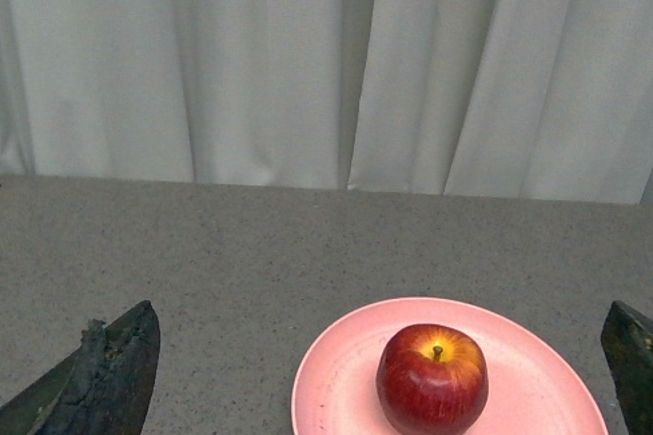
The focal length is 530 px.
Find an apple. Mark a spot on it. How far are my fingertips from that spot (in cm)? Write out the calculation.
Where the fingertips would meet: pixel (380, 318), depth ~ 10.2 cm
Apple: pixel (431, 370), depth ~ 35.4 cm
Forward = object depth - fingertip depth = 35.4 - 10.2 = 25.2 cm
Right of the fingertips ~ 6.0 cm
Down from the fingertips ~ 8.1 cm
Straight-line distance = sqrt(forward**2 + right**2 + down**2) = sqrt(25.2**2 + 6.0**2 + 8.1**2) = 27.1 cm
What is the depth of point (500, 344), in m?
0.460
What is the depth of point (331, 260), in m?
0.576
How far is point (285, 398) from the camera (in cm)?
42.2
